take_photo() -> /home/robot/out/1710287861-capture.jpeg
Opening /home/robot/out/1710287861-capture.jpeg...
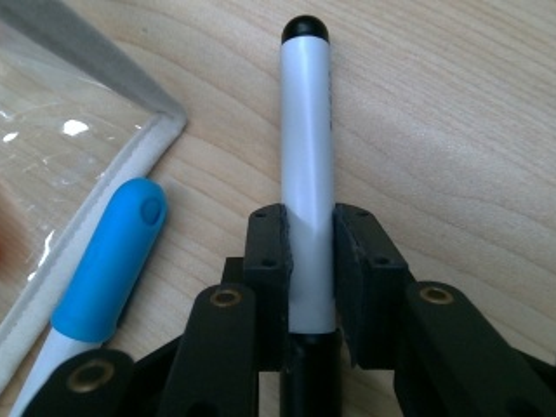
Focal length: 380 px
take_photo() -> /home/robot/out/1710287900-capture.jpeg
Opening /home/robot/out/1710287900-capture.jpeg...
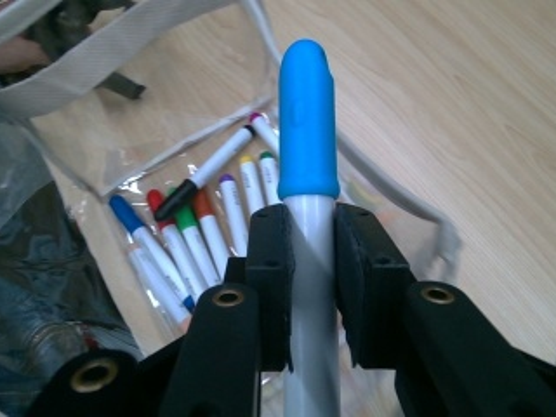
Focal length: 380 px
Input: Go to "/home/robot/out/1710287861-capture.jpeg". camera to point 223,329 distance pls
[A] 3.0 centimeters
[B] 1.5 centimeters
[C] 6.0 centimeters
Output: [C]
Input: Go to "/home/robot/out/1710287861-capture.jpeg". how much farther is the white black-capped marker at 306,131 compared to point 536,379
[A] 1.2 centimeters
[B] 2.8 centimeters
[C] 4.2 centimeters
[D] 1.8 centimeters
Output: [C]
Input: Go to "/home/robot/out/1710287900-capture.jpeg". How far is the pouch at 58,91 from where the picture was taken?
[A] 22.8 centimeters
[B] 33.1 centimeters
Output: [A]
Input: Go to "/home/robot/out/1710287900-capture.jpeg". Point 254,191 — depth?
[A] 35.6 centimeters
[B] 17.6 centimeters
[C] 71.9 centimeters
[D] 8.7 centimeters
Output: [A]
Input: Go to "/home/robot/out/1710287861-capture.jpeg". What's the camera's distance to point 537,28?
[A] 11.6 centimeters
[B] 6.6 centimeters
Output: [A]
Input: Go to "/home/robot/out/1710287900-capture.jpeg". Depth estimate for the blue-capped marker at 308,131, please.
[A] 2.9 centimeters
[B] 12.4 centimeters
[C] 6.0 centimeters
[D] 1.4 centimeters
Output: [B]
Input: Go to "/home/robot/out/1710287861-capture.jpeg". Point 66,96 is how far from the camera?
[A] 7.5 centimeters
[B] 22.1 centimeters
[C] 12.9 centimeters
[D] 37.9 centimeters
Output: [C]
